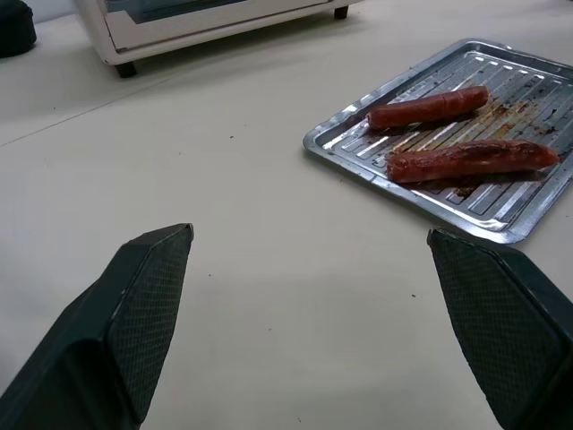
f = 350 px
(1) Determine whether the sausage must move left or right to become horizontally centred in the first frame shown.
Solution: Left
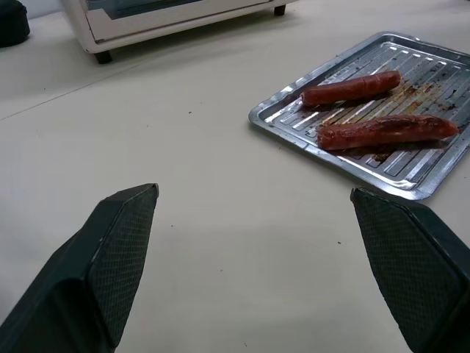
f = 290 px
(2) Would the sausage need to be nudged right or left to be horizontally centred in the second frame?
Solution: Left
